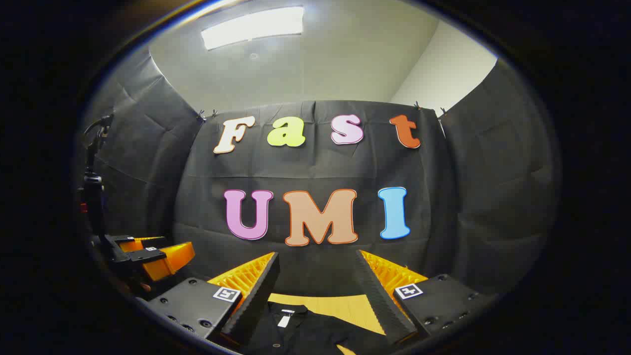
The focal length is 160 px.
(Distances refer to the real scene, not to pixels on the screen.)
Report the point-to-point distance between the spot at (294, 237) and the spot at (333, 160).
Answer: Approx. 0.474 m.
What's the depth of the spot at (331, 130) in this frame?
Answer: Approx. 0.915 m.
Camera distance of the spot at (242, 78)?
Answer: Approx. 1.555 m.
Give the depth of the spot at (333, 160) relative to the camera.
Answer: Approx. 0.838 m.
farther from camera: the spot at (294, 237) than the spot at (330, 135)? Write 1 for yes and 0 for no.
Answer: 0
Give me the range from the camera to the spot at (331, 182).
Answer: Approx. 0.790 m.
